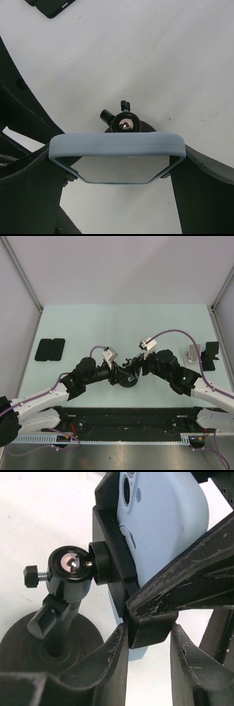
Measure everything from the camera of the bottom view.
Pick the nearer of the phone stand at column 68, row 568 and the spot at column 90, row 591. phone stand at column 68, row 568
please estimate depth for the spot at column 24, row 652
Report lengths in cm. 28.5
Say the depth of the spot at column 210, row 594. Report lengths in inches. 4.5
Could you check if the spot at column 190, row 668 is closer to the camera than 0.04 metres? Nope.
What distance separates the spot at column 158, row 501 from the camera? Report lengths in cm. 9.8
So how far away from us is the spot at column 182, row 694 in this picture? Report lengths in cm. 7.1
